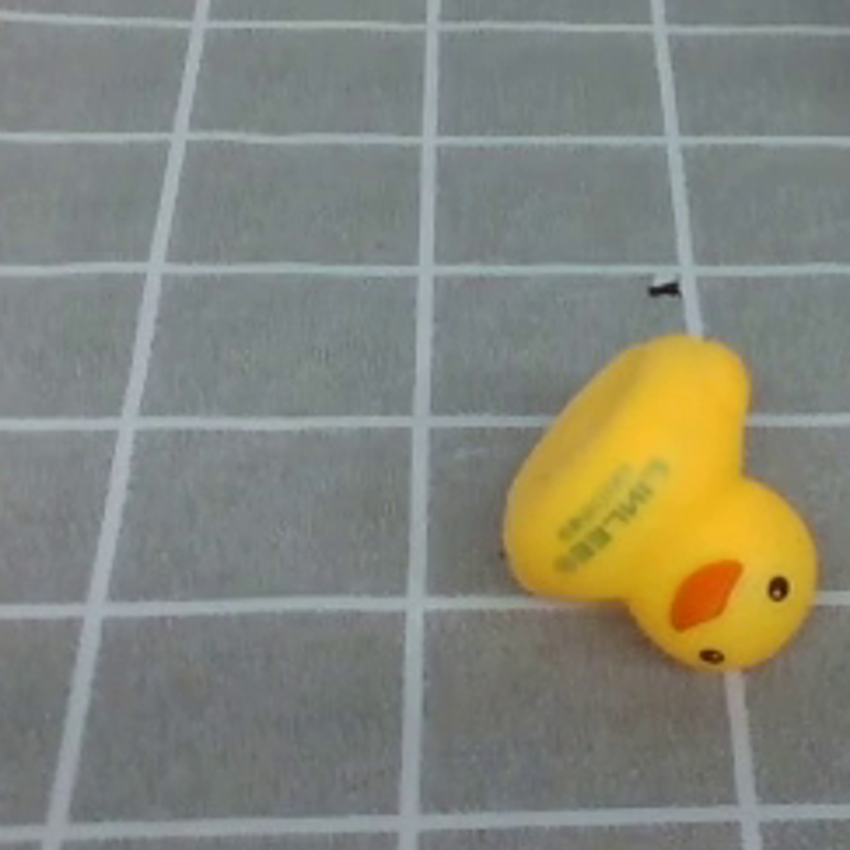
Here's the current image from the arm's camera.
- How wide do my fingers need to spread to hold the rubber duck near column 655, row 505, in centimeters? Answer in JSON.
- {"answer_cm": 4.5}
